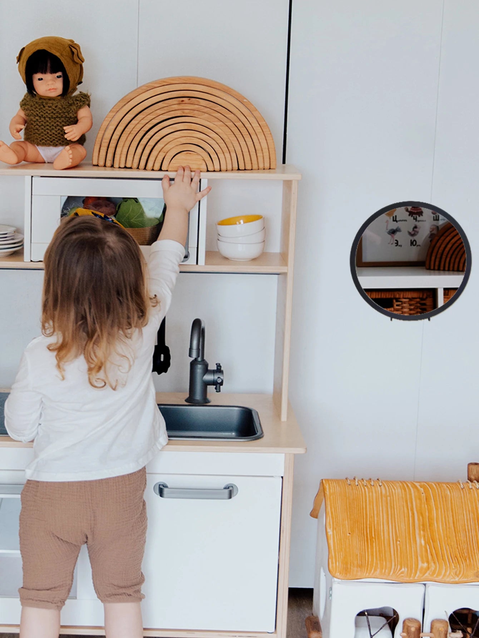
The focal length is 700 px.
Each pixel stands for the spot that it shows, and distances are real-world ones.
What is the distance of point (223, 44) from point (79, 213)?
75 centimetres

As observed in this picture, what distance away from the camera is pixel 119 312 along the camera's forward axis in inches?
63.0

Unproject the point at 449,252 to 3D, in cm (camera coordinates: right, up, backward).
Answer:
(70, 22, -233)

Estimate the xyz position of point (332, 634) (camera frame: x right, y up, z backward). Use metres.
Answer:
(0.26, -0.88, -1.95)

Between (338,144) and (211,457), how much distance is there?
3.53 ft

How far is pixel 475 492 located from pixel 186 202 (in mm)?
1201

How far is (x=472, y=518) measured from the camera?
2051mm

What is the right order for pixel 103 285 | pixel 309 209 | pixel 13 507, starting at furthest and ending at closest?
pixel 309 209, pixel 13 507, pixel 103 285

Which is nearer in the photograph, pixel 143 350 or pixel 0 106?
pixel 143 350

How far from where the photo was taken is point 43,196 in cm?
195

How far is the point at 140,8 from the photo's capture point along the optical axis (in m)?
2.17

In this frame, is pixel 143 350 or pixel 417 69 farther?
pixel 417 69

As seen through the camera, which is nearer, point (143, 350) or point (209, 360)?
point (143, 350)

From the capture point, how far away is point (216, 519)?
196cm

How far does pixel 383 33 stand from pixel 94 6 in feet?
2.96

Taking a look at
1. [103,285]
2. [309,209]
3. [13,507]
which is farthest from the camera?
[309,209]

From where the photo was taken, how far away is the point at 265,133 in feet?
6.64

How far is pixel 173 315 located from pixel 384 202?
2.58 feet

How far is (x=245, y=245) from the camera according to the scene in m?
2.06

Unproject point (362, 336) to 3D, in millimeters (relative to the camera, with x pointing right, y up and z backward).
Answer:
(415, -60, -2373)

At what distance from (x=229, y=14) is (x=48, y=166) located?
0.74m

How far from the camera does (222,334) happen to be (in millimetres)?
2355

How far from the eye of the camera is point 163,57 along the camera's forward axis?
2.19 meters
